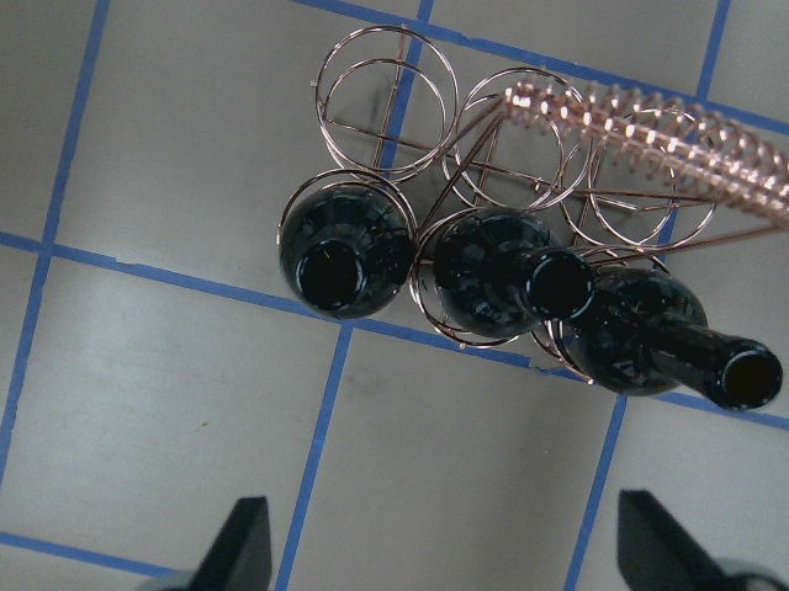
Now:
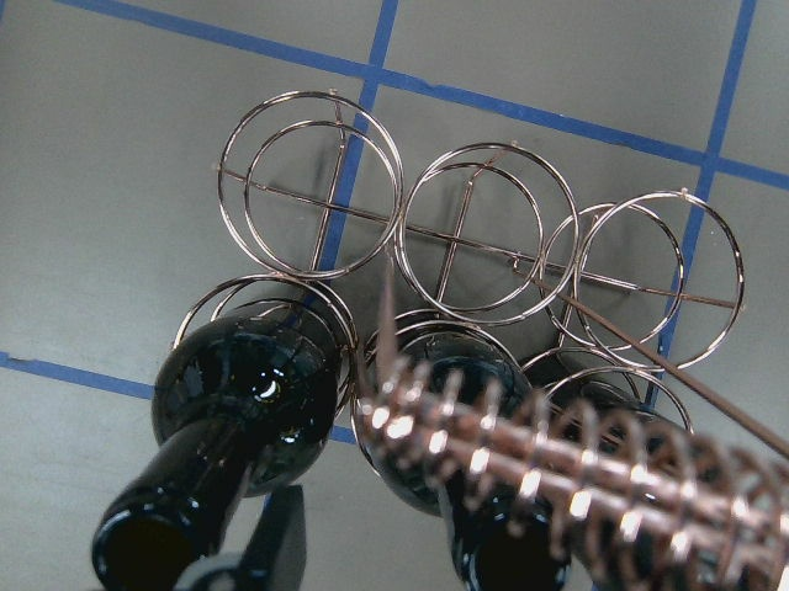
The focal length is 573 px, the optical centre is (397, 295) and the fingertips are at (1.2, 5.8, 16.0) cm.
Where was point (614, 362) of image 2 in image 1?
[621, 247]
